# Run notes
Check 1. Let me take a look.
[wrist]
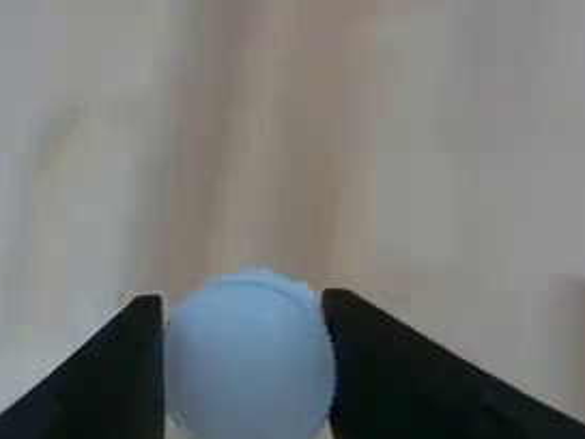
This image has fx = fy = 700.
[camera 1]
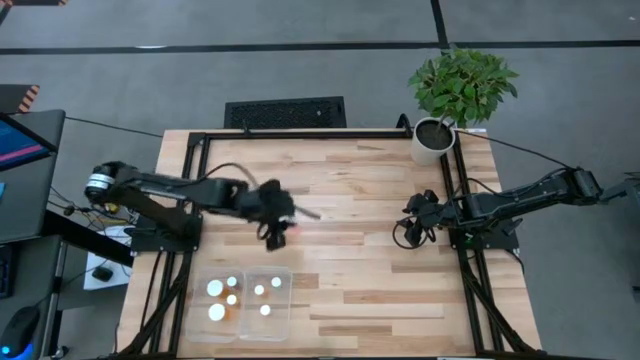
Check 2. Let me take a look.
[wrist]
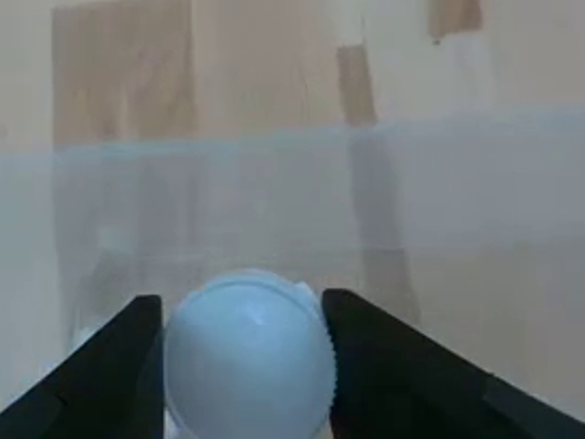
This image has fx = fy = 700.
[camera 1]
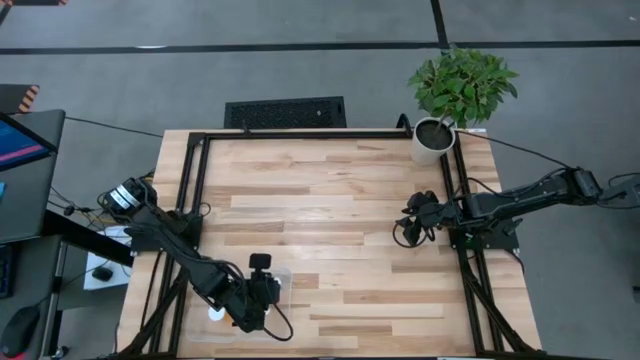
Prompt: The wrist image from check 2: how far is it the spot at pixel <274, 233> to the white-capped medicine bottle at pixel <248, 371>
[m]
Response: 0.110 m.

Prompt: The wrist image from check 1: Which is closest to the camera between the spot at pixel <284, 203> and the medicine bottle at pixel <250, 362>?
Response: The medicine bottle at pixel <250, 362>.

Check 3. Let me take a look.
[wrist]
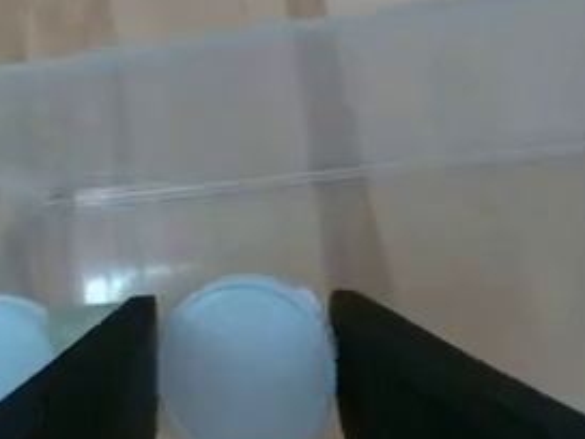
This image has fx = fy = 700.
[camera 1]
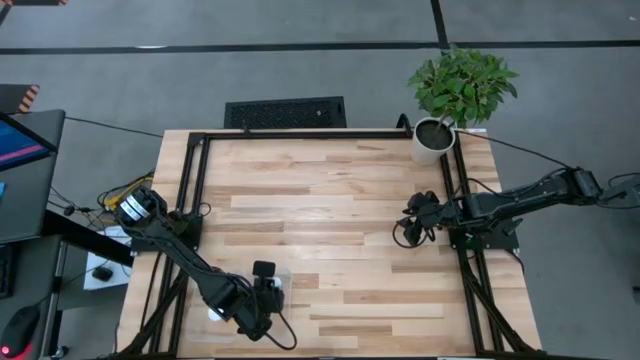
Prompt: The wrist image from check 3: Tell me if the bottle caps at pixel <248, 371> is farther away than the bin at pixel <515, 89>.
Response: No.

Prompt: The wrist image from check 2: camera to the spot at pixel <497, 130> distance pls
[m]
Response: 0.212 m.

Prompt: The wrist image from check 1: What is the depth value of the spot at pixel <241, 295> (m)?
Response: 0.102 m.

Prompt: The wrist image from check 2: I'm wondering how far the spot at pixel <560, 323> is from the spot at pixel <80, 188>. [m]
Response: 0.142 m.

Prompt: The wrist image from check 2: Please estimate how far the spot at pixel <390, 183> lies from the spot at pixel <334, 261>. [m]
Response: 0.028 m.

